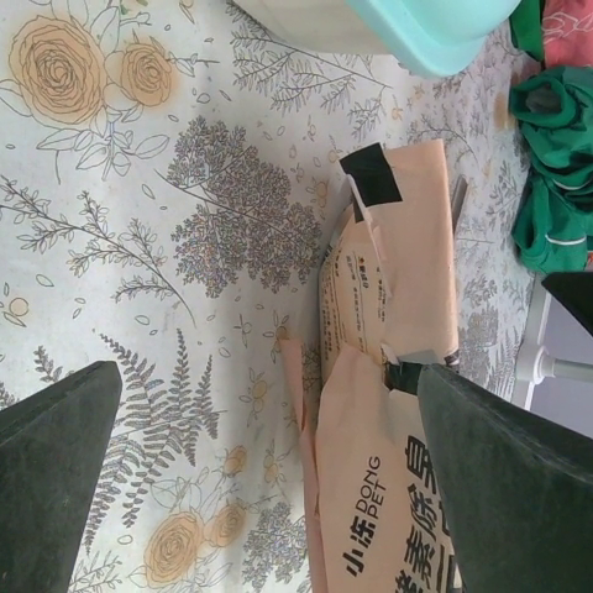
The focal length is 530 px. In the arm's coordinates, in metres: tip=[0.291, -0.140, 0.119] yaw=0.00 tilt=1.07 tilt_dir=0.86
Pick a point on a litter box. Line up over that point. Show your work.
Litter box: pixel (433, 31)
Spot straight below the gripper: (65, 321)
Gap right in the image ≈ 0.119 m
Gap up in the image ≈ 0.123 m
Image right, in the arm's axes = (cos(yaw), sin(yaw)) = (cos(0.00), sin(0.00)) = (1.000, 0.000)
Image up, in the arm's axes = (-sin(yaw), cos(yaw)) = (0.000, 1.000)
Move = gap right * image right + gap up * image up = 0.119 * (1.000, 0.000) + 0.123 * (0.000, 1.000) = (0.119, 0.123) m
Goal = tip + move = (0.291, -0.140) + (0.119, 0.123) = (0.410, -0.017) m
Length of the move = sqrt(0.119^2 + 0.123^2) = 0.171 m
Lined up to begin with (within 0.02 m)? 0.171 >= 0.02, so no
